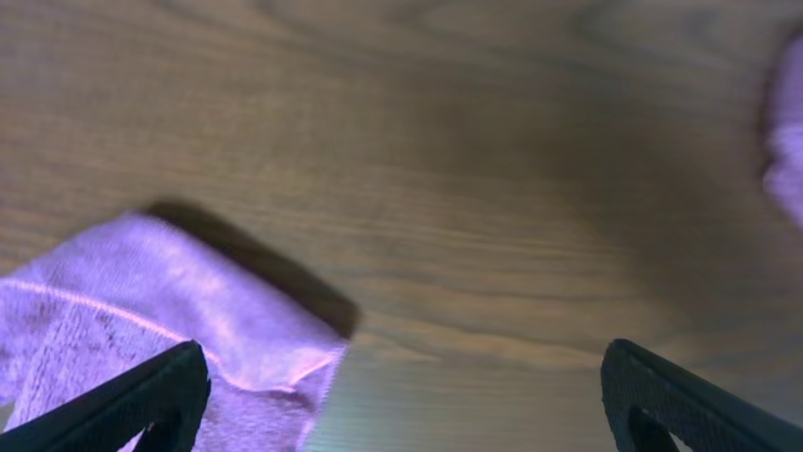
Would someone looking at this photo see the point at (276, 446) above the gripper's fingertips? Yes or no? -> No.
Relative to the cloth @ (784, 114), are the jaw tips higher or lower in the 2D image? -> Lower.
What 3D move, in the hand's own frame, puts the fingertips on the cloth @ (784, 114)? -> 0.281 meters right / 0.021 meters up / 0.232 meters forward.
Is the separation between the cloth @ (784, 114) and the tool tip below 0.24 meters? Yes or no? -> No.
